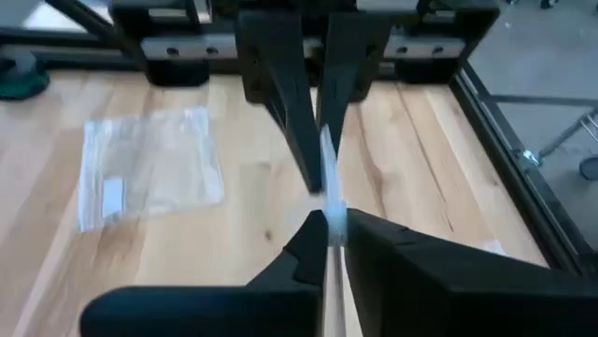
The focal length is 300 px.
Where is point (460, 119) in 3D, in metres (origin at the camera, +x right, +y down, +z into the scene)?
(0.254, -0.083, 0.481)

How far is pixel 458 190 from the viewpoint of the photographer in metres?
0.396

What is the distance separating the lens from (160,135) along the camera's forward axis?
1.297ft

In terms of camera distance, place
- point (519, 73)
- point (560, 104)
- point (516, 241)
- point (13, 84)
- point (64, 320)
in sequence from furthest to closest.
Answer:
point (519, 73), point (560, 104), point (13, 84), point (516, 241), point (64, 320)

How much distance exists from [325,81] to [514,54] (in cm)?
249.7

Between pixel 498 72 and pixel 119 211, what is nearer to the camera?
pixel 119 211

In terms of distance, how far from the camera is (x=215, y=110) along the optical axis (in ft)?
1.416

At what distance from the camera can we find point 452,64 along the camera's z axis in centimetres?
17.8

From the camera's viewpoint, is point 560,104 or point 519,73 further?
point 519,73

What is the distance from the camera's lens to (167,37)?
15.3cm

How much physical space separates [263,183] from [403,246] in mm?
310

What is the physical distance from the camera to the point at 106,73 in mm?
454

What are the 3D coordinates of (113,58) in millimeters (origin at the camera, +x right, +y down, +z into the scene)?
(-282, -169, 452)

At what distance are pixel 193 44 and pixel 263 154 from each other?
24.4cm

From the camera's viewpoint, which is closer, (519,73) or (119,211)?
(119,211)

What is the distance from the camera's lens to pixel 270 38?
0.433 feet

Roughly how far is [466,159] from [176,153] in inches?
15.63

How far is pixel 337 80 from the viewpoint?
0.137 m

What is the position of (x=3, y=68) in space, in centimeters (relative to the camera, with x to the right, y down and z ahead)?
(-39.3, -13.5, 39.7)

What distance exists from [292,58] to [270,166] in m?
0.257

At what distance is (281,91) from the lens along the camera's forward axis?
0.134 meters

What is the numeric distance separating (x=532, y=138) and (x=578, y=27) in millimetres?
1613

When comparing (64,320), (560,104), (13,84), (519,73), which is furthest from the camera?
(519,73)
